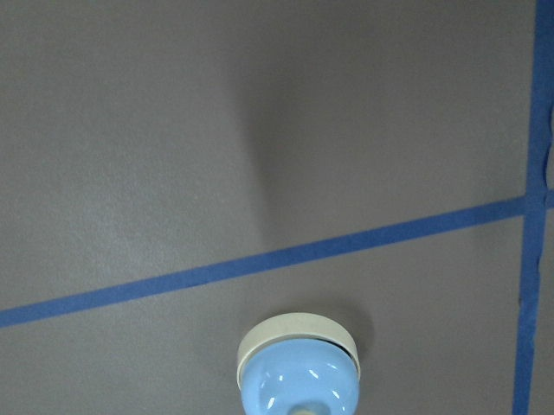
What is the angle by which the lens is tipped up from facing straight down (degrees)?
28 degrees
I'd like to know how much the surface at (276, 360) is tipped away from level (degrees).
61 degrees
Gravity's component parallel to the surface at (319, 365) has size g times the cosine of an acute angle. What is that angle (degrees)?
31 degrees
